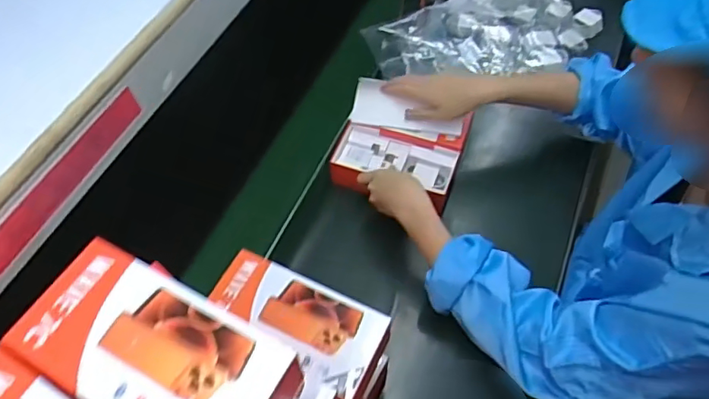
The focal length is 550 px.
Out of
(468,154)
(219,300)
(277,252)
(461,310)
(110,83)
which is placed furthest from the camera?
(468,154)

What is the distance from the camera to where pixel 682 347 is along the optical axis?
0.50 metres

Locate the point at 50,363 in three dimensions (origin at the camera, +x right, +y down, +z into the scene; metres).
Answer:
(-0.199, 0.107, 0.360)

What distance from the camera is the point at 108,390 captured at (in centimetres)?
35.0

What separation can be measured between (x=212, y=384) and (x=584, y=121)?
0.71 m

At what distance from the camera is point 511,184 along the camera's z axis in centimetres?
92.8

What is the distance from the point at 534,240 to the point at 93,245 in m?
0.66

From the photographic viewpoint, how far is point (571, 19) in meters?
1.07

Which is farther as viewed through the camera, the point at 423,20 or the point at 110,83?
the point at 423,20

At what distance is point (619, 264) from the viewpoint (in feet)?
2.04

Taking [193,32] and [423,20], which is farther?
[423,20]

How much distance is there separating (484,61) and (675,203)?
49.5cm

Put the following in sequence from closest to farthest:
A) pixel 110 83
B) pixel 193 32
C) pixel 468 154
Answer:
1. pixel 110 83
2. pixel 193 32
3. pixel 468 154

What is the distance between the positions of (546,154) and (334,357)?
0.54 meters

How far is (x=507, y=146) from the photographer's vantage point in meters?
0.95

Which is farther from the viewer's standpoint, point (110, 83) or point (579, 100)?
point (579, 100)

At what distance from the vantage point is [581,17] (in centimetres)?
107.1

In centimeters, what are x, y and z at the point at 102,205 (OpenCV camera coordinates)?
(-33.3, 0.8, 72.5)

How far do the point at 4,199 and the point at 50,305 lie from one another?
0.257ft

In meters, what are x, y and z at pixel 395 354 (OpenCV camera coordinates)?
(0.057, 0.213, 0.756)

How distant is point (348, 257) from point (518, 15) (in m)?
0.59

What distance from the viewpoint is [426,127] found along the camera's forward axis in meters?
0.86

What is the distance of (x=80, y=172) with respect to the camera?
1.391ft
